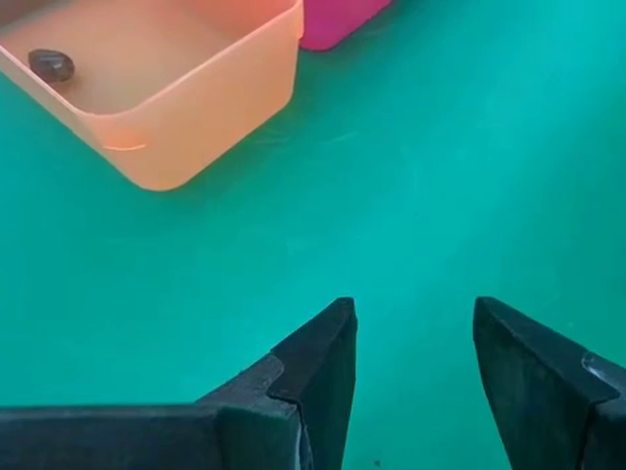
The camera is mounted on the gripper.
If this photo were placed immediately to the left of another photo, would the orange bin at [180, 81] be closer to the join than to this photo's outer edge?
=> no
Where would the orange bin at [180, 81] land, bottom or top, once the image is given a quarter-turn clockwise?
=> top
